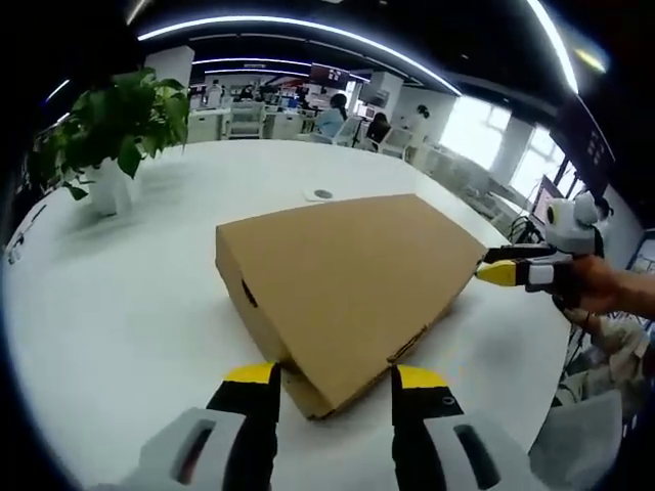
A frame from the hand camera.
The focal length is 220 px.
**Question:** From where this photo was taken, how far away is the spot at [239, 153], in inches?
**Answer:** ~22.7 inches

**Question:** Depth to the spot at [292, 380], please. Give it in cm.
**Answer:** ~12.0 centimeters

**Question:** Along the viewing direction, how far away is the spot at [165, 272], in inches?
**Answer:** ~8.2 inches

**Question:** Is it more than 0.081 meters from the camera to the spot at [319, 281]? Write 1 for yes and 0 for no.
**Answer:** 1

